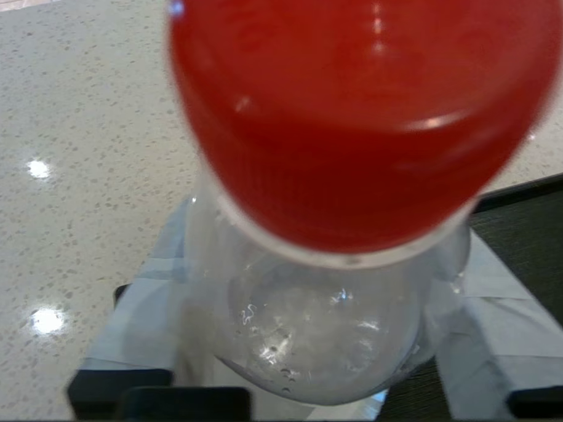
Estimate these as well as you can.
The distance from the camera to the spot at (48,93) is 30.5 centimetres.
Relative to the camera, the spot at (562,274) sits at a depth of 24.3 centimetres.
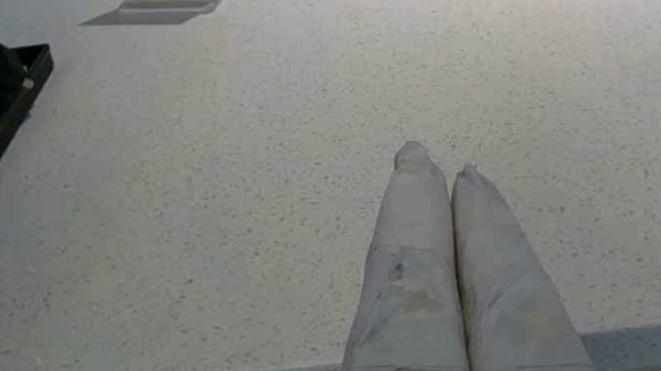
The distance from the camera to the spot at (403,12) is 56.8 centimetres.
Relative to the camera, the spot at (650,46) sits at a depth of 47.1 centimetres.
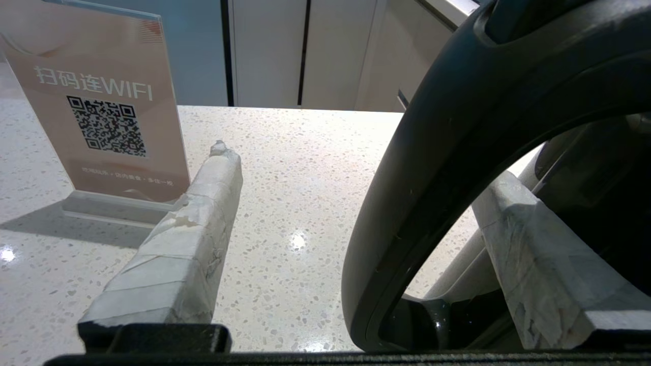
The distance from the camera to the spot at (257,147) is 35.4 centimetres.
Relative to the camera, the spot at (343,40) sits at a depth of 158.0 centimetres.
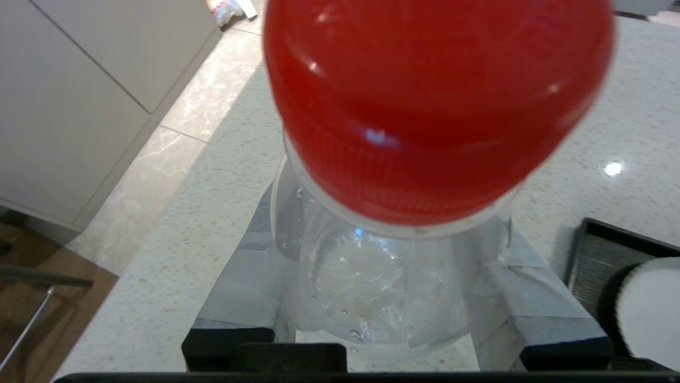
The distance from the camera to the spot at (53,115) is 104.8 centimetres.
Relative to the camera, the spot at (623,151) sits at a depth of 32.2 centimetres.
